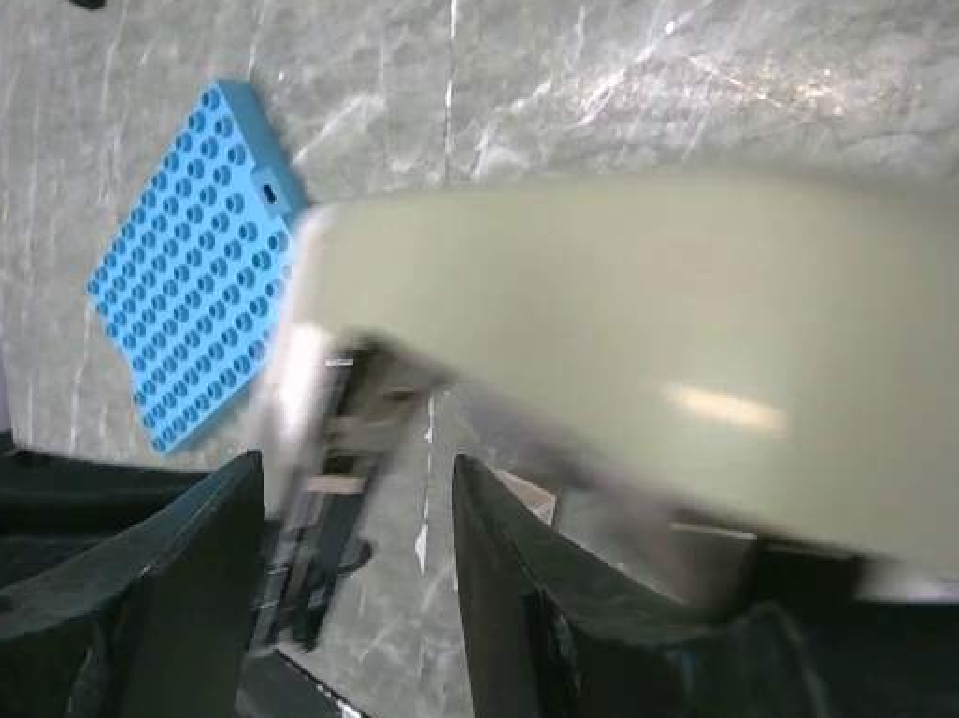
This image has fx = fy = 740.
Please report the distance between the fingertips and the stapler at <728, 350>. around 10.4 cm
